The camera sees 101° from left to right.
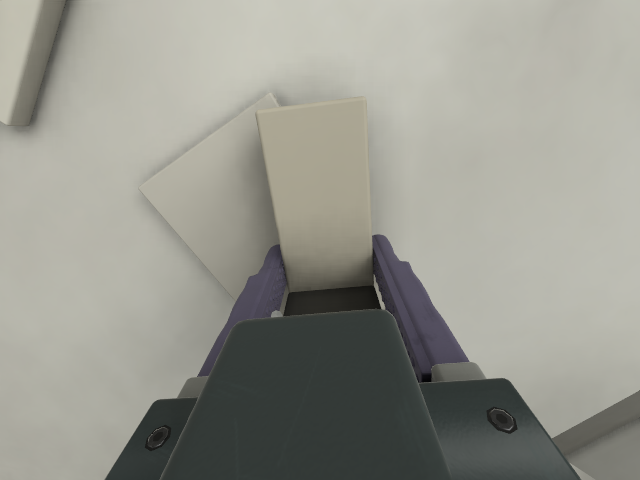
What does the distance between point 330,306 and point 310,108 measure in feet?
0.309

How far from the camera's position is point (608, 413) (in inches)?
56.05

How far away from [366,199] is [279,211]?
44 mm

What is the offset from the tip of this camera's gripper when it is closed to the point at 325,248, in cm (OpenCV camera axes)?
(-0.2, -0.3, -2.7)

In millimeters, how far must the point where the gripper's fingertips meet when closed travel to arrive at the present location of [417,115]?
112

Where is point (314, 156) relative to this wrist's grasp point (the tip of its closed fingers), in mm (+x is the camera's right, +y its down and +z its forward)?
(-8, -46, -46)

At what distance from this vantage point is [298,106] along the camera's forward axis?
0.115m

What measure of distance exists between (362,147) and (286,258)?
0.069 meters

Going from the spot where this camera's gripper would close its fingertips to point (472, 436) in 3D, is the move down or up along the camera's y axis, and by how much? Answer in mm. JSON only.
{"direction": "down", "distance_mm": 28}

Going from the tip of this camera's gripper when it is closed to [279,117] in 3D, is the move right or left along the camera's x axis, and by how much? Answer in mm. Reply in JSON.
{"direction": "left", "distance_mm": 23}

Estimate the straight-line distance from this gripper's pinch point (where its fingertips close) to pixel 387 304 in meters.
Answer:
0.064

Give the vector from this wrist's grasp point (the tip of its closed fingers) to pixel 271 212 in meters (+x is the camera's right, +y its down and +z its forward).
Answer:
(-0.042, -0.028, 0.028)

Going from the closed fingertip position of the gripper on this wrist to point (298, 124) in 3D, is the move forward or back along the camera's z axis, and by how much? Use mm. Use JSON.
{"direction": "back", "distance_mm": 51}

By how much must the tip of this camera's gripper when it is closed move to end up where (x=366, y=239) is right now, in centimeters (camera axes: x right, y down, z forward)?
(1.9, -0.8, -3.0)

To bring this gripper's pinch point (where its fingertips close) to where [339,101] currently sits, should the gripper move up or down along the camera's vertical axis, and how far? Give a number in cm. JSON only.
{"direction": "up", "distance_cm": 6.8}

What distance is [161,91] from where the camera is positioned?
17.7 centimetres

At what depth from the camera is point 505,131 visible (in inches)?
7.20

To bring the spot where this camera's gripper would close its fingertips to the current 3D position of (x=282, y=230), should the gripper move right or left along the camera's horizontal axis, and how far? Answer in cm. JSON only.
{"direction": "left", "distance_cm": 2.5}

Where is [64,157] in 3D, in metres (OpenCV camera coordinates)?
(-0.190, -0.061, 0.195)

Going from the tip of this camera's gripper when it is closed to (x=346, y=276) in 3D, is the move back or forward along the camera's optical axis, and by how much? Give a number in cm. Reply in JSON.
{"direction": "back", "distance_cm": 2.1}
